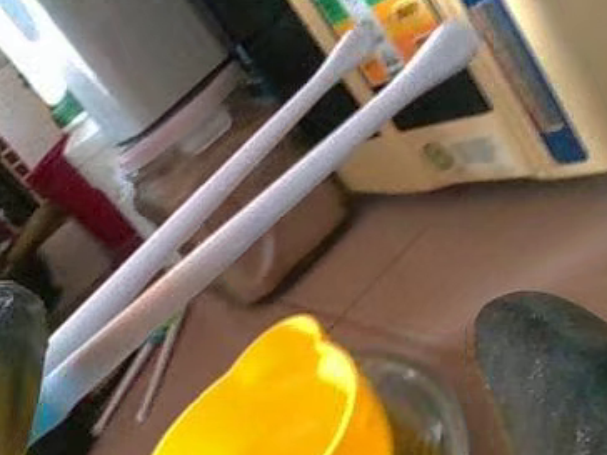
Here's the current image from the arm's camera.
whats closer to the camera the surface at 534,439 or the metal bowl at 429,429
the surface at 534,439
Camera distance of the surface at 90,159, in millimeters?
569 mm
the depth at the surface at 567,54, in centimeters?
30.4 cm
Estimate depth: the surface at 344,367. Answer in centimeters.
26.9 cm
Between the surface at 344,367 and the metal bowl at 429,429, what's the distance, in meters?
0.044 m
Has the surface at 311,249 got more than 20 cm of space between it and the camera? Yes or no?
yes
